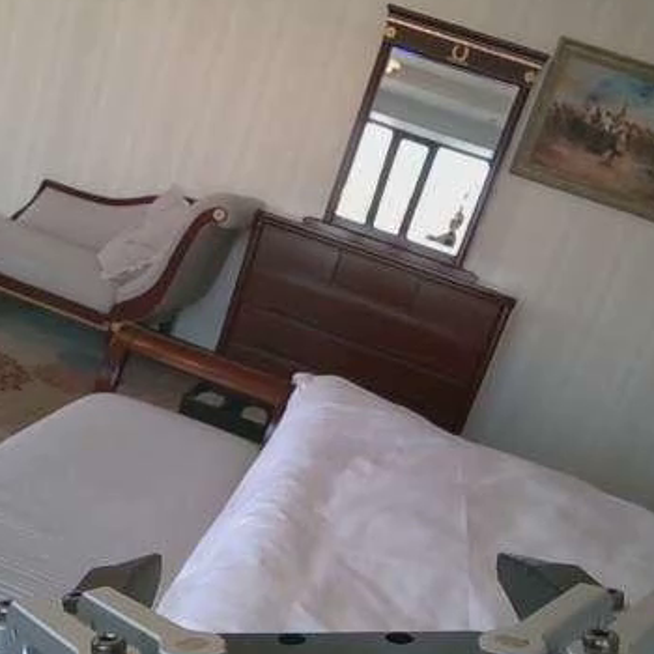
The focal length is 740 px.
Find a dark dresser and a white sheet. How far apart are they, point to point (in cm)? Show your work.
Dark dresser: pixel (335, 301), depth ≈ 318.7 cm
White sheet: pixel (369, 522), depth ≈ 108.3 cm
Difference in the image plane ≈ 61.0 cm
Depth difference = 318.7 - 108.3 = 210.4 cm
Distance = √(difference in the image plane² + depth difference²) = √(61.0² + 210.4²) = 219.1 cm
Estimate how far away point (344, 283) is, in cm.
316.0
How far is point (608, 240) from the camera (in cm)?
340.0
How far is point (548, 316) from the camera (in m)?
3.52
